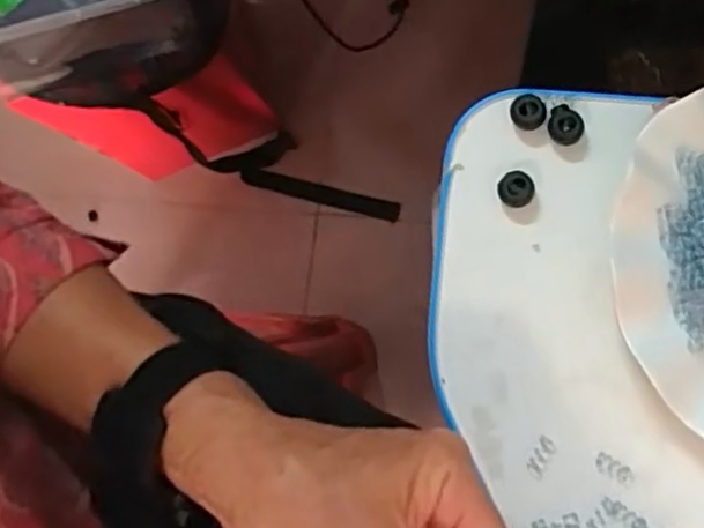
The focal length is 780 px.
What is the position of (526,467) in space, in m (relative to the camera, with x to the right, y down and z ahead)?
(0.082, 0.092, 0.362)

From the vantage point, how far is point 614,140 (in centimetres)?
36.8

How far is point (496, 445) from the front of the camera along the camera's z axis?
36.7 cm

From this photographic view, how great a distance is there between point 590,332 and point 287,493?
6.14 inches

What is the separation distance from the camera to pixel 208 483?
0.317 metres

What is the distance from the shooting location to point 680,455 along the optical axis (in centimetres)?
35.0

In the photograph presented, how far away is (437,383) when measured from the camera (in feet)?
1.235

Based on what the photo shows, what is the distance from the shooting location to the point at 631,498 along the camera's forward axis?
1.154 ft

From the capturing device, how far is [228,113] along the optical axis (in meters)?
0.979

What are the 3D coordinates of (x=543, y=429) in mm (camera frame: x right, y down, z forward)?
(90, 76, 363)

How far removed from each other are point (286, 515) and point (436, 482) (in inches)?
2.14

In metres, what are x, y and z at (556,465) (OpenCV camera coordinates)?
(0.095, 0.091, 0.360)

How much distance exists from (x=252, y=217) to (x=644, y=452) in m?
0.813

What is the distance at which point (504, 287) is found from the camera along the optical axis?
14.66 inches

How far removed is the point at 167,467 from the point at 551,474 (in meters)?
0.164

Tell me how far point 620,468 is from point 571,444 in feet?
0.079

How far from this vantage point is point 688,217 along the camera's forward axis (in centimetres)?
34.4

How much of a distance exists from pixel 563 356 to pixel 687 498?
0.273 feet
